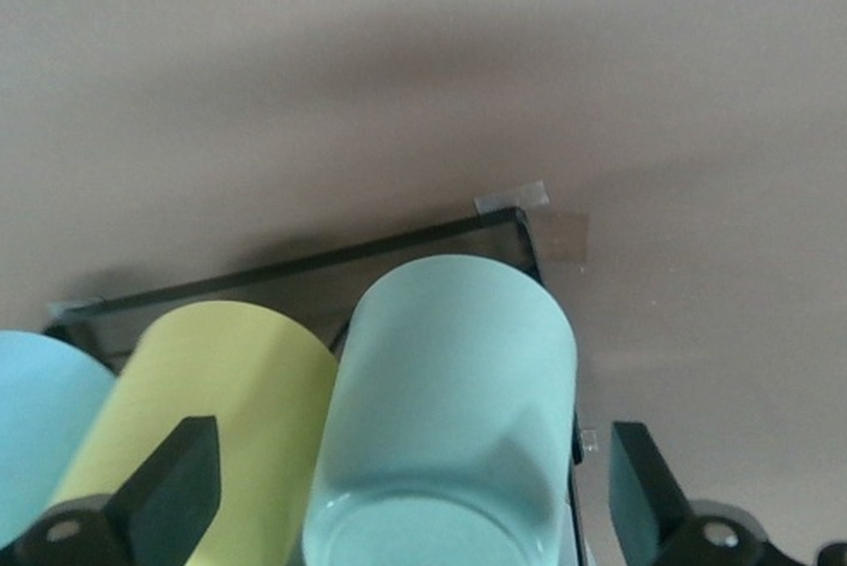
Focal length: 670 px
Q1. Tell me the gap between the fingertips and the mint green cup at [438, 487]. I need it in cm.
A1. Approximately 1.9 cm.

